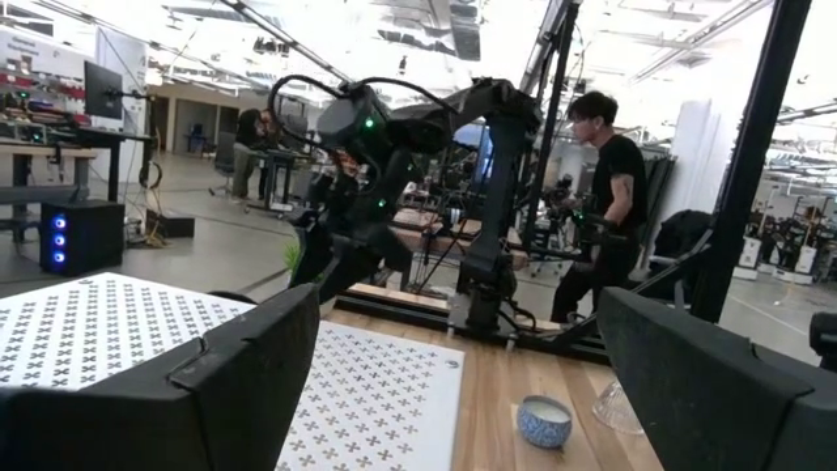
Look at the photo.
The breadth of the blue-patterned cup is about 6 cm.
